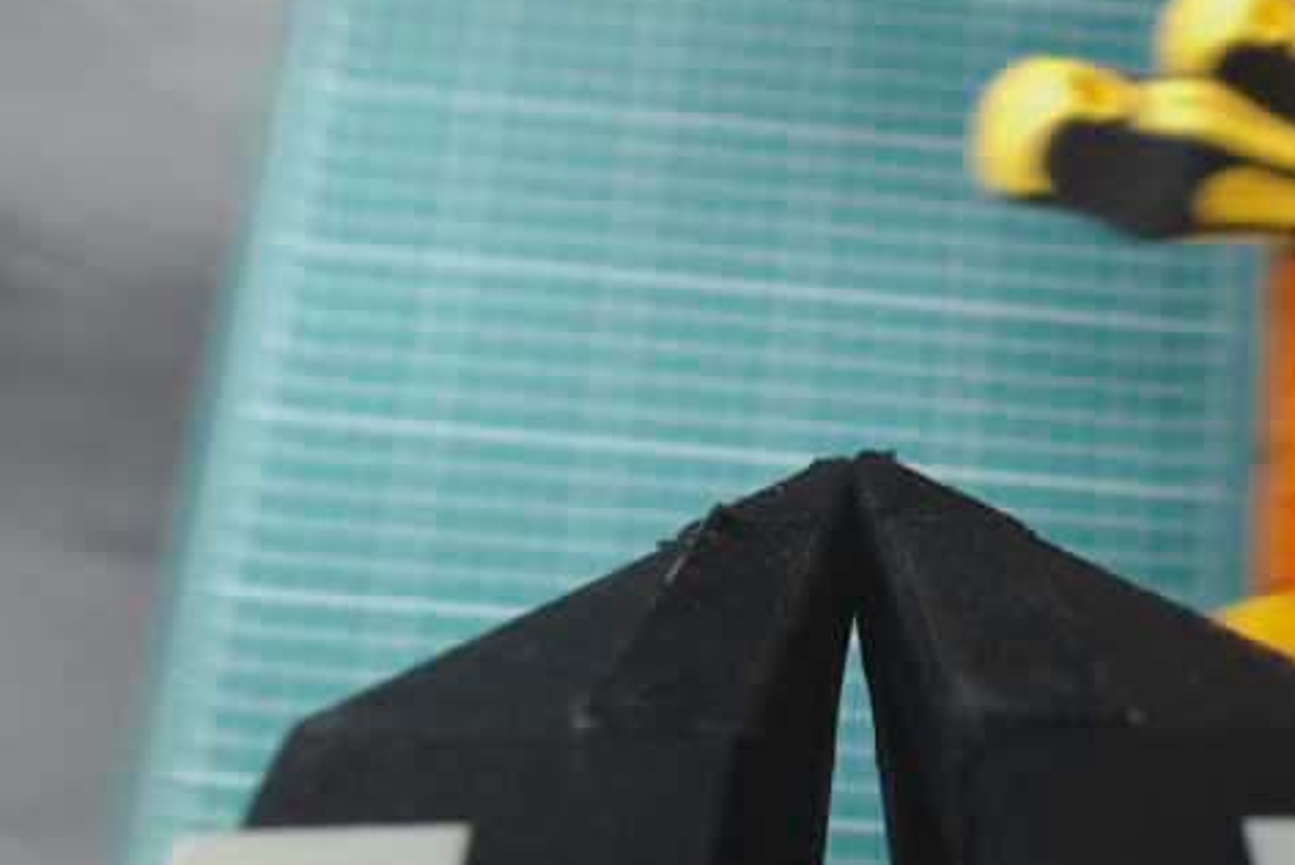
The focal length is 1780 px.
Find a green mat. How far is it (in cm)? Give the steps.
Position in the image: (722, 174)
Edge pixels: (222, 323), (1253, 351)
Size in pixels = sqrt((1253 - 222)^2 + (351 - 323)^2) = 1031 px
Physical size ≈ 28.5 cm
Distance from the camera = focal length * physical size / size in pixels = 1780 * 28.5 / 1031 = 49.2 cm
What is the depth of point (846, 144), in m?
0.497
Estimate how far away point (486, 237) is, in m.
0.484
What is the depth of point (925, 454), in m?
0.485
